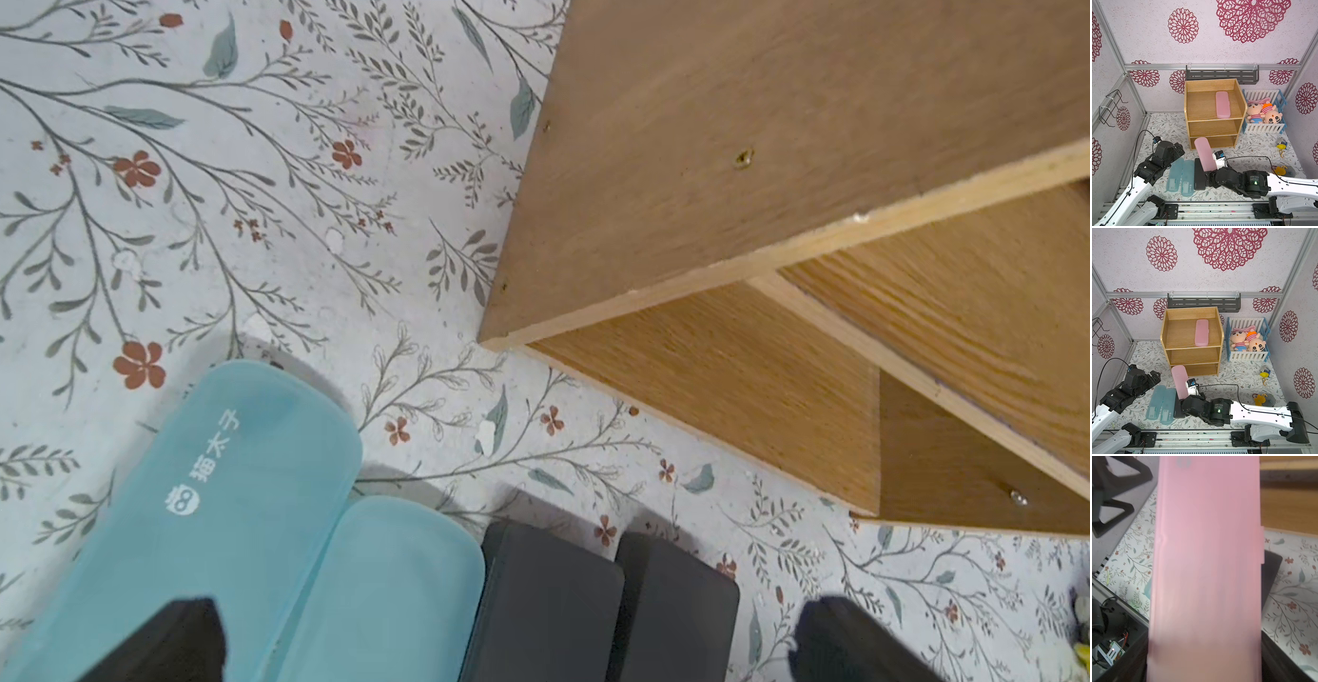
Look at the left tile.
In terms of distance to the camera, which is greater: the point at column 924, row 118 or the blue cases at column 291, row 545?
the blue cases at column 291, row 545
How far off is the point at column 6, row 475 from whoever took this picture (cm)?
approx. 22.4 cm
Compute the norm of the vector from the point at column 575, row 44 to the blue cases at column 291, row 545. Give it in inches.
approx. 11.6 in
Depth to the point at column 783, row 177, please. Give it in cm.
approx. 18.6 cm
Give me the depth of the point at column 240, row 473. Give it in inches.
approx. 9.7 in
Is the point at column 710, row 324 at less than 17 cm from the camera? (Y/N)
N
